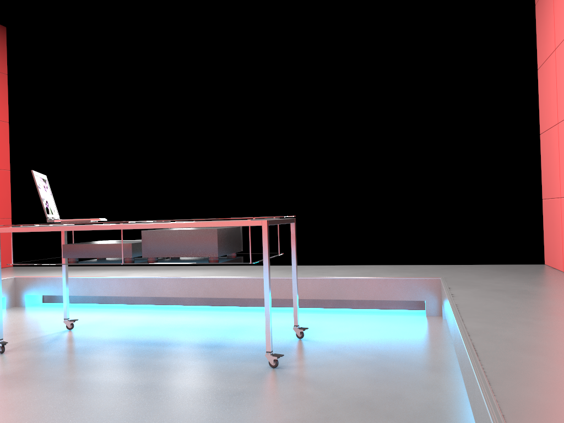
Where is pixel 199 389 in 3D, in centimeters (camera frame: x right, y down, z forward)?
(-34, 72, 198)

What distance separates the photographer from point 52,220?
8.51 ft

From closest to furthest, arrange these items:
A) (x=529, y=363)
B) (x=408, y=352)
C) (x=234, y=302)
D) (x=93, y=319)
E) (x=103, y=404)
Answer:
1. (x=529, y=363)
2. (x=103, y=404)
3. (x=408, y=352)
4. (x=93, y=319)
5. (x=234, y=302)

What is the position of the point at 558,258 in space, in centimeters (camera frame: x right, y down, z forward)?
(192, 32, 339)

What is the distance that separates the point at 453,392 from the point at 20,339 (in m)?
2.48

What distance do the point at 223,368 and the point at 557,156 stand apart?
8.68 feet

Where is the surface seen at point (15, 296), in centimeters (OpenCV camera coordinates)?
(-223, 71, 409)

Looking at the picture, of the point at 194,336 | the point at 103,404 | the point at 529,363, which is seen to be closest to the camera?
the point at 529,363

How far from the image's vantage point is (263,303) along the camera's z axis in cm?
372

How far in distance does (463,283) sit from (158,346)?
5.94ft

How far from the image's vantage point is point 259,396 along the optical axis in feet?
6.16

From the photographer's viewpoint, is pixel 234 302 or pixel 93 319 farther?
pixel 234 302

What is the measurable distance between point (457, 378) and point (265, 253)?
3.17 ft

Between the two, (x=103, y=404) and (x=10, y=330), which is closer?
(x=103, y=404)

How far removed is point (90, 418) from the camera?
1.72 meters

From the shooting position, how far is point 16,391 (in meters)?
2.02

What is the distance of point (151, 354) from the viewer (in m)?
2.51

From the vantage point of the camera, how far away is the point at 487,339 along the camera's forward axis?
1.66 metres

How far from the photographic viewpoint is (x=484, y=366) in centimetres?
138

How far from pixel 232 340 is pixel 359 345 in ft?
2.36

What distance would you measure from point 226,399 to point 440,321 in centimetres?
168

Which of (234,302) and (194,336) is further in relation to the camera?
(234,302)

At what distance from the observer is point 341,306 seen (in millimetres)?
3567
